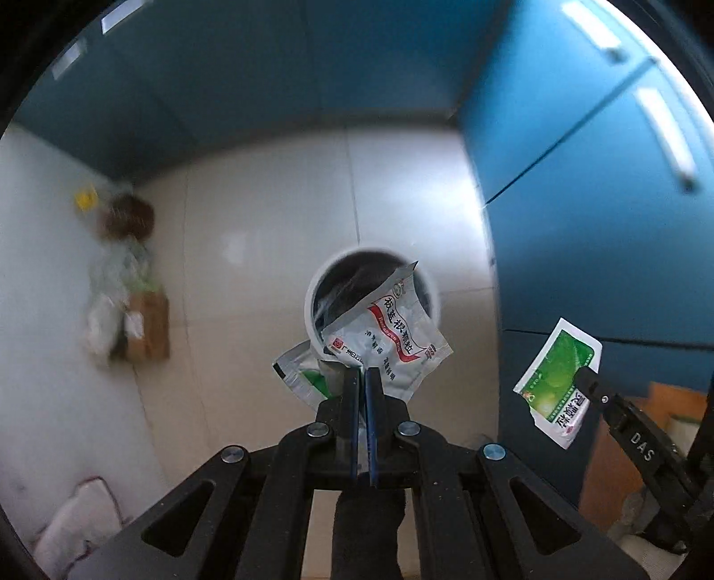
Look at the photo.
Q1. Depth to the silver packet near column 393, row 339, please.
A1. about 6.6 inches

Q2. Point to a cardboard box, then give the depth in inches.
A2. column 150, row 328, 25.9 inches

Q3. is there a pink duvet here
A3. nope

Q4. In this picture, how far from the camera is the pale tiled floor near column 250, row 232?
A4. about 30.2 inches

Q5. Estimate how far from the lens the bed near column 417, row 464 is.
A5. can't see any bed

